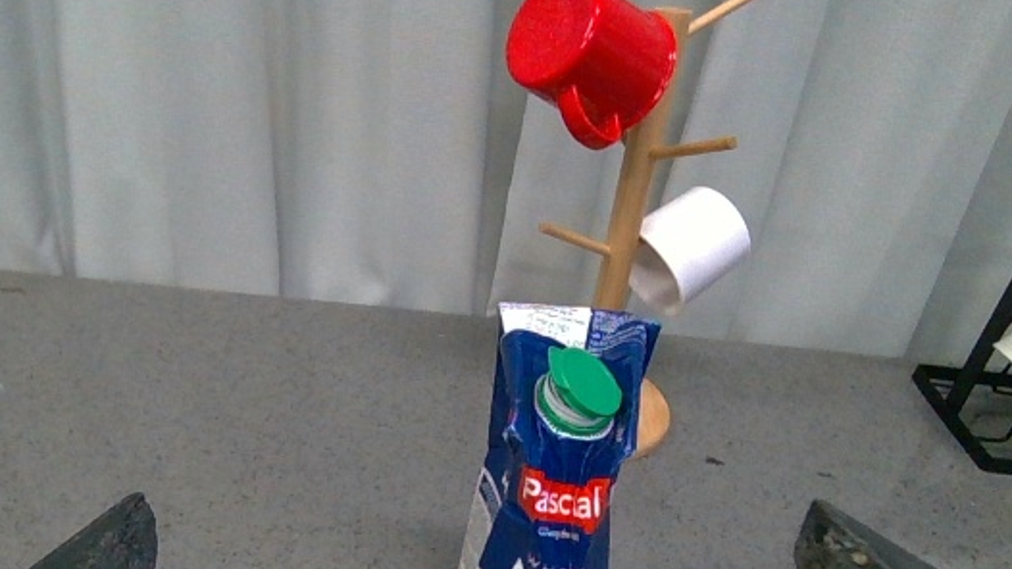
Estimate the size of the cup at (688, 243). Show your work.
Physical size ~ 8.5 cm
Edge pixels: (634, 287), (734, 206)
Size in the image = sqrt((734 - 634)**2 + (287 - 206)**2) = 129 px
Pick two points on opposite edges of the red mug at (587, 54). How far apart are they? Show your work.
Physical size ~ 6.7 cm
Edge pixels: (545, 97), (636, 6)
Size in the image = sqrt((636 - 545)**2 + (97 - 6)**2) = 129 px
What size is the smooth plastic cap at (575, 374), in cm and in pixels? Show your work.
Physical size ~ 3.4 cm
Edge pixels: (550, 349), (614, 413)
Size in the image = sqrt((614 - 550)**2 + (413 - 349)**2) = 91 px
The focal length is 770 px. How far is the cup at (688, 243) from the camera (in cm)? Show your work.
Distance from the camera = focal length * physical size / size in the image = 770 * 8.5 / 129 = 50.7 cm
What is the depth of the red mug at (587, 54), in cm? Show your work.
Distance from the camera = focal length * physical size / size in the image = 770 * 6.7 / 129 = 40.0 cm
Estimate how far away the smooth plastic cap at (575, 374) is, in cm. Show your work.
Distance from the camera = focal length * physical size / size in the image = 770 * 3.4 / 91 = 28.8 cm
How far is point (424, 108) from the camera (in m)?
0.622
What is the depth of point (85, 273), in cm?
75.0
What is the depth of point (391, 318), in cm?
71.3
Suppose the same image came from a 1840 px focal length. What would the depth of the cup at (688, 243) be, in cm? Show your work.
Distance from the camera = focal length * physical size / size in the image = 1840 * 8.5 / 129 = 121.2 cm
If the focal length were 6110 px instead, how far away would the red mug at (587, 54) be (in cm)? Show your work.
Distance from the camera = focal length * physical size / size in the image = 6110 * 6.7 / 129 = 317.3 cm
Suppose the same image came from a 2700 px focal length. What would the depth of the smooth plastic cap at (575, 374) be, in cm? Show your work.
Distance from the camera = focal length * physical size / size in the image = 2700 * 3.4 / 91 = 100.9 cm
